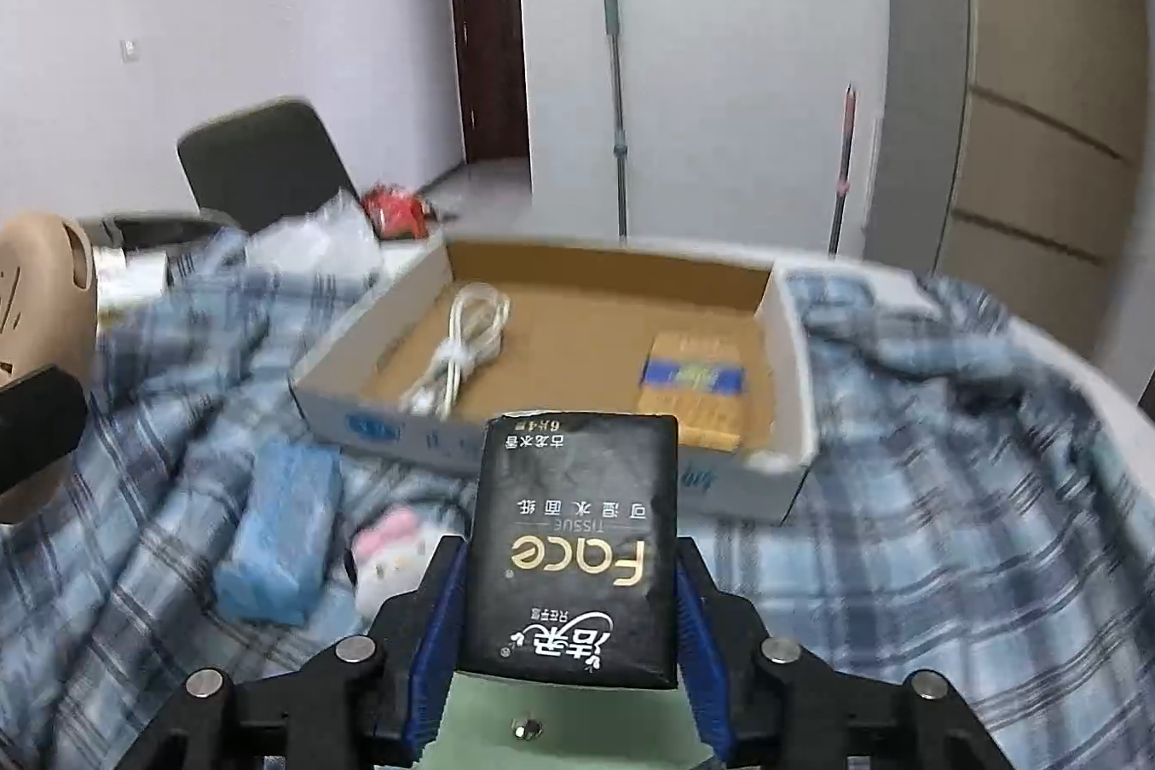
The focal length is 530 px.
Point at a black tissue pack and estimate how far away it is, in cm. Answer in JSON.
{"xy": [574, 521], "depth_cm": 10.9}
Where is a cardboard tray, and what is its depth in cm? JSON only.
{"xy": [588, 309], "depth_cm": 34.7}
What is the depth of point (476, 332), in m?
0.31
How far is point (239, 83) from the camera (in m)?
1.49
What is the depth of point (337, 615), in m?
0.18
